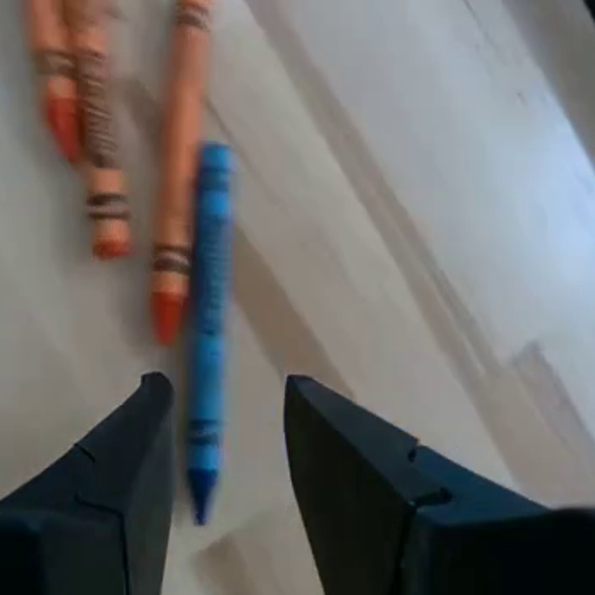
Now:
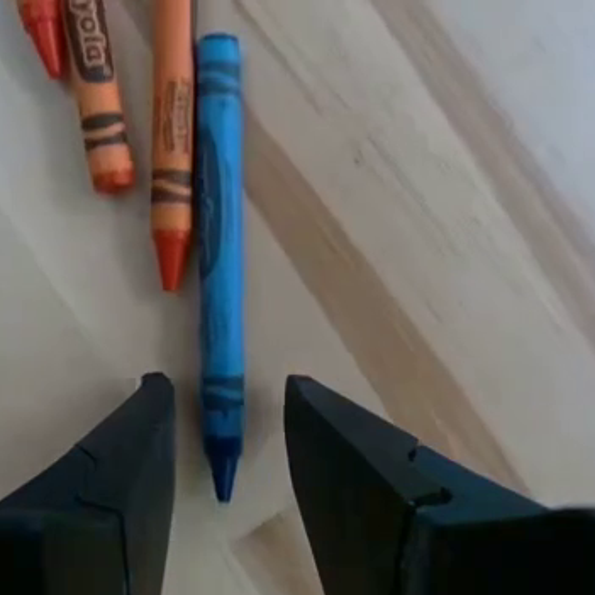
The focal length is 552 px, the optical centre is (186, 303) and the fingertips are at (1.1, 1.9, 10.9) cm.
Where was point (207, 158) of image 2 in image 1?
[206, 239]
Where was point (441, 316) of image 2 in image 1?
[364, 374]
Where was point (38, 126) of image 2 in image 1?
[46, 196]
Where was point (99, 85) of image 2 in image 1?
[107, 171]
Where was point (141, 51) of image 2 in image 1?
[143, 149]
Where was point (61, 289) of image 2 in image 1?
[59, 335]
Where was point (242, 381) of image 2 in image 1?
[221, 423]
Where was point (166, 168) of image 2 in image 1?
[173, 244]
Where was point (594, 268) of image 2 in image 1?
[474, 341]
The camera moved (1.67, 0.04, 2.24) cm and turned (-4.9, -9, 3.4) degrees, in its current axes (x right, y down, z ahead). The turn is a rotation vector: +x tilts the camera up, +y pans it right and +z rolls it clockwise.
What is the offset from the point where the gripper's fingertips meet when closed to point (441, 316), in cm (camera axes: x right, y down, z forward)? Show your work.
In image 1: (364, 374)
Lens distortion: small
With the camera's turn undone = (364, 374) rotated by (4.9, 9, -3.4) degrees = (467, 316)
Disparity in x = 467 - 441 = 26 px
Pixels from centre = 467 - 186 = 281 px
Depth = (focal length * move right - pixels from centre * move ahead) / disparity = (552 * 1.67 - 281 * 2.24) / 26 = (921.84 - 629.44) / 26 = 292.4 / 26 = 11.2 cm
Right of the camera = (x - centre x) * depth / focal length = (441 - 186) * 11.2 / 552 = 5.2 cm
Down from the camera = (y - centre y) * depth / focal length = (316 - 303) * 11.2 / 552 = 0.3 cm
From the fingertips = (right, down, depth) - fingertips = (5.2, 0.3, 11.2) - (1.1, 1.9, 10.9) = (4.1, -1.6, 0.3) cm
Between the fingers? maybe
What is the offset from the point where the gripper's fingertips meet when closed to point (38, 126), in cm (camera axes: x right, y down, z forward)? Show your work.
In image 1: (46, 196)
Lens distortion: small
With the camera's turn undone = (46, 196) rotated by (4.9, 9, -3.4) degrees = (126, 156)
Disparity in x = 126 - 38 = 88 px
Pixels from centre = 126 - 186 = -60 px
Depth = (focal length * move right - pixels from centre * move ahead) / disparity = (552 * 1.67 - (-60) * 2.24) / 88 = (921.84 - (-134.4)) / 88 = 1056.24 / 88 = 12.0 cm
Right of the camera = (x - centre x) * depth / focal length = (38 - 186) * 12.0 / 552 = -3.2 cm
Down from the camera = (y - centre y) * depth / focal length = (126 - 303) * 12.0 / 552 = -3.8 cm
From the fingertips = (right, down, depth) - fingertips = (-3.2, -3.8, 12.0) - (1.1, 1.9, 10.9) = (-4.3, -5.7, 1.1) cm
Between the fingers? no
